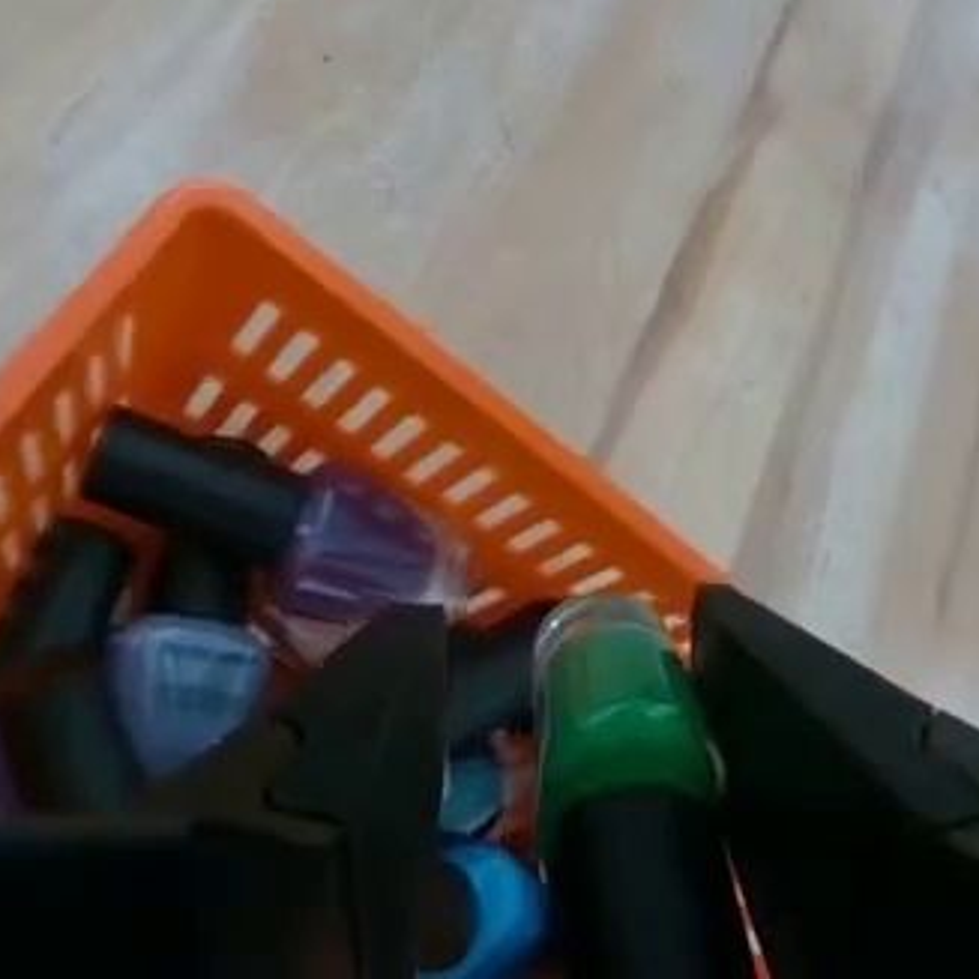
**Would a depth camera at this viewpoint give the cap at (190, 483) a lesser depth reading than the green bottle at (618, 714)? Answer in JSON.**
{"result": "no"}

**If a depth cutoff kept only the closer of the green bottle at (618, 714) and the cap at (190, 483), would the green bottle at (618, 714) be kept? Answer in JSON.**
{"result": "yes"}

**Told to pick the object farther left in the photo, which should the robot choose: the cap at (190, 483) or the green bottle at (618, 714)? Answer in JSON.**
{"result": "the cap"}

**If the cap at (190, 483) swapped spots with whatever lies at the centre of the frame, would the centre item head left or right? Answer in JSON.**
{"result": "left"}

